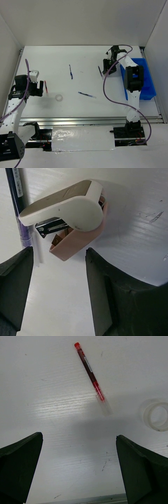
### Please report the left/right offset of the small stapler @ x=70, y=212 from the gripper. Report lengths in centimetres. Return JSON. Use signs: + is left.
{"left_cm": -0.9}

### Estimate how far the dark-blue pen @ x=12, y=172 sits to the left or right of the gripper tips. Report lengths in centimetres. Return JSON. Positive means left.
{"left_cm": 3.4}

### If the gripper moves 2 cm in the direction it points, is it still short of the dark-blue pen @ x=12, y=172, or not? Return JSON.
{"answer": true}

